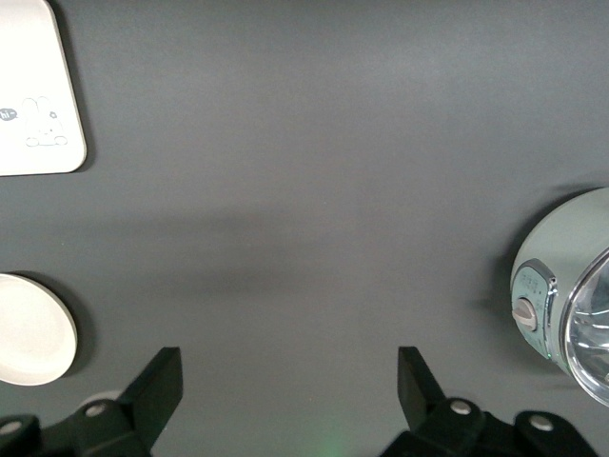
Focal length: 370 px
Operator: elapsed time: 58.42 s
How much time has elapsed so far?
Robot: 58.42 seconds.
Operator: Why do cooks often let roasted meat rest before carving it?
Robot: Resting helps the meat hold on to more of its juices when it is cut.
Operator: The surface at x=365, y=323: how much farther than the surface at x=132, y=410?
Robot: 442mm
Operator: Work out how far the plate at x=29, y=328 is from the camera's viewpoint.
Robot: 588mm
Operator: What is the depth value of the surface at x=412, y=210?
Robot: 499mm
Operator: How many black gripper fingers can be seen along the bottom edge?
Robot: Two.
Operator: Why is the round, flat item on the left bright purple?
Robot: It's actually white or cream.
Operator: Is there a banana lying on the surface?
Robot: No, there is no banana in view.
